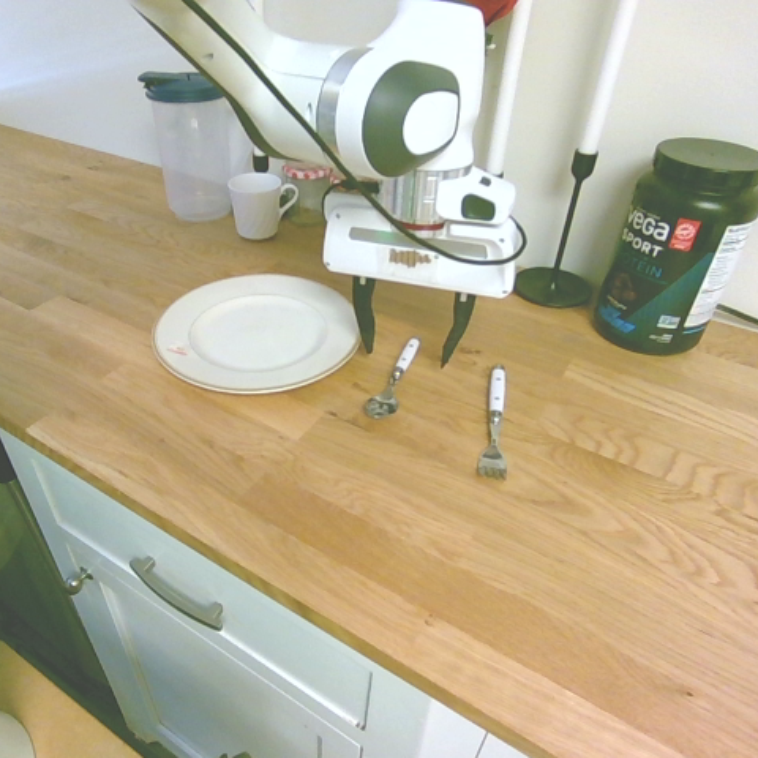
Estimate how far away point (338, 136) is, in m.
0.476
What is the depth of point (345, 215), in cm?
62.9
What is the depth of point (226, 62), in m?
0.468
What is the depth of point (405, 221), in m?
0.600
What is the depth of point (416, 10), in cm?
48.5
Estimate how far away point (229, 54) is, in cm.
46.6
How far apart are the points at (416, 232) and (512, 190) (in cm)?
9.6
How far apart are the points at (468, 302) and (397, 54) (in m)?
0.258
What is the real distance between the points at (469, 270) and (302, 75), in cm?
24.2
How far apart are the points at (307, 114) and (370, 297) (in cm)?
23.3
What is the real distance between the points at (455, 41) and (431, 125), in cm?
7.4
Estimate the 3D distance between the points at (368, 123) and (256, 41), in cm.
11.6
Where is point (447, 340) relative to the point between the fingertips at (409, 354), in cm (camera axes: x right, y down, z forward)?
3.4, -1.4, -4.1
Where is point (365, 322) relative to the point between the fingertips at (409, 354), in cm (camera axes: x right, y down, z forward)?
-5.1, -3.5, -1.3
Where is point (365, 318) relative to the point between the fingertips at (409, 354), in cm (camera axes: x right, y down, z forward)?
-5.2, -4.0, -1.6
